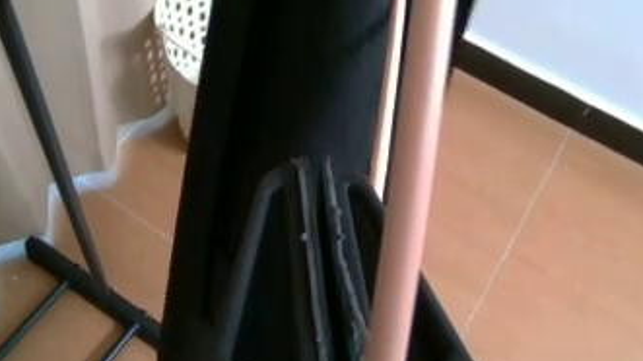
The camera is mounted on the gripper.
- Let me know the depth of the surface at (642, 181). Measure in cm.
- about 147.3 cm
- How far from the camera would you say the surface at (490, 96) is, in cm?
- about 157.5 cm
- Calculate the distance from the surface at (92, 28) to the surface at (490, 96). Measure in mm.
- about 968 mm
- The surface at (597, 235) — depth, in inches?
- about 54.1 in
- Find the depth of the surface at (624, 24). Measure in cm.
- about 130.7 cm
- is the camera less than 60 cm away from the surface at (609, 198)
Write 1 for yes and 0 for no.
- 0
